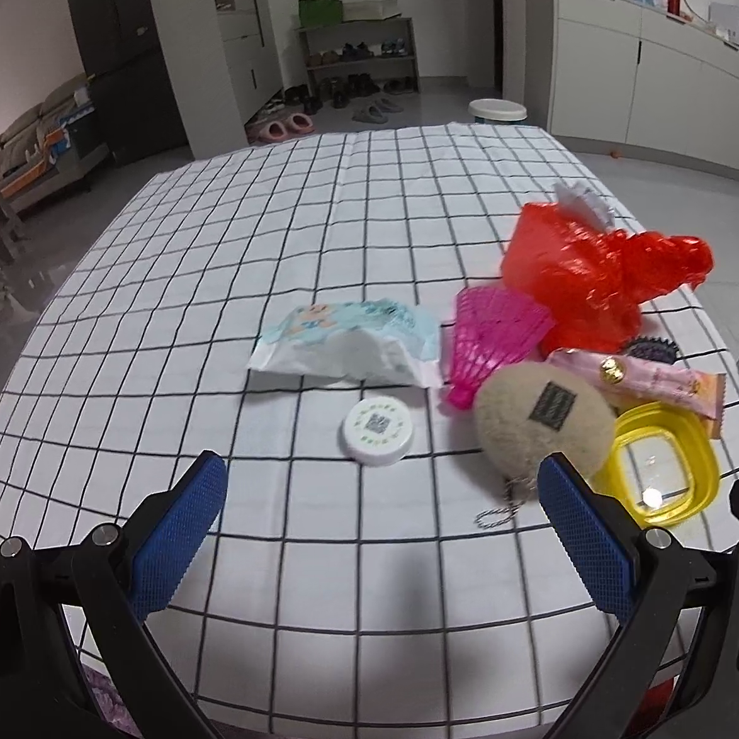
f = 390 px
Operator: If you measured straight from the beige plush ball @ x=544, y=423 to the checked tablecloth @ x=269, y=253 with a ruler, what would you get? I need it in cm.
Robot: about 27.6 centimetres
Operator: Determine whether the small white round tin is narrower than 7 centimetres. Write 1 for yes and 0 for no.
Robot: 1
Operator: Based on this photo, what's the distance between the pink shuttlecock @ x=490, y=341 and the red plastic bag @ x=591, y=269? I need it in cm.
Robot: about 7.4 centimetres
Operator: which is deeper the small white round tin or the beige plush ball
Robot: the small white round tin
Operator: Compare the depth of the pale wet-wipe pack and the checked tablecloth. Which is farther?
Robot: the checked tablecloth
